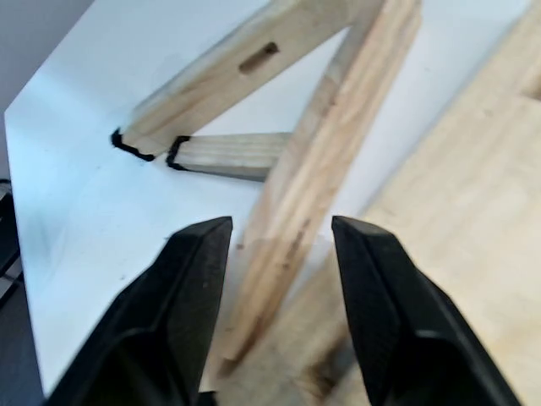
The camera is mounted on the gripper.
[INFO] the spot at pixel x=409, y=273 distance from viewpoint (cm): 6.1
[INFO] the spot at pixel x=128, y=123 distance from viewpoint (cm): 22.2
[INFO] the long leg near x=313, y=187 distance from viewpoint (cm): 13.6
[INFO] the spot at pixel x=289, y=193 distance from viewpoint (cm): 12.9
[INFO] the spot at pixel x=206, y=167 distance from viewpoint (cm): 20.0
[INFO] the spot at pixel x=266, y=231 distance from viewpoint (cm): 12.5
